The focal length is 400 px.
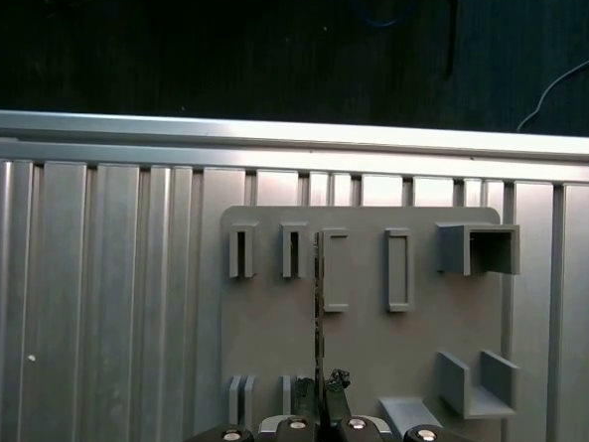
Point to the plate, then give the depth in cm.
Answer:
(373, 334), 28.8 cm

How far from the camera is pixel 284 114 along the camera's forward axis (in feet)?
3.711

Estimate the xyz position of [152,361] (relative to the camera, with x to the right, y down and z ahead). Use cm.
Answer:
(-10.5, 10.3, 28.6)

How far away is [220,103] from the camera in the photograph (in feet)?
3.688

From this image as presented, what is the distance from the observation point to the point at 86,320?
0.285 metres

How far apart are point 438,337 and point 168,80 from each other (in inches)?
42.07

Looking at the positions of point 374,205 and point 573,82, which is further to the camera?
point 573,82

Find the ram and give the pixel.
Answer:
[316,304]

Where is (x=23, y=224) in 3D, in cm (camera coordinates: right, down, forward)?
(-19.9, 0.3, 28.6)

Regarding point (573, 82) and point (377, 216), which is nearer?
point (377, 216)

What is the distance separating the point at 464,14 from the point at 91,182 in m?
1.248

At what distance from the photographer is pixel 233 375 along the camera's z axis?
282 mm

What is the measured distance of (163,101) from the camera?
1.119 meters

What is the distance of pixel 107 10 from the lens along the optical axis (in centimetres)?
112.3

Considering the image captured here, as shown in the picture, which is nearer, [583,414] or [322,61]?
[583,414]

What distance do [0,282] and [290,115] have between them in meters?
0.938

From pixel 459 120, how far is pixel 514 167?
947 mm

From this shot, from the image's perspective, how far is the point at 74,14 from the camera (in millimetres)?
1120

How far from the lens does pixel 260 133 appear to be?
29.4cm
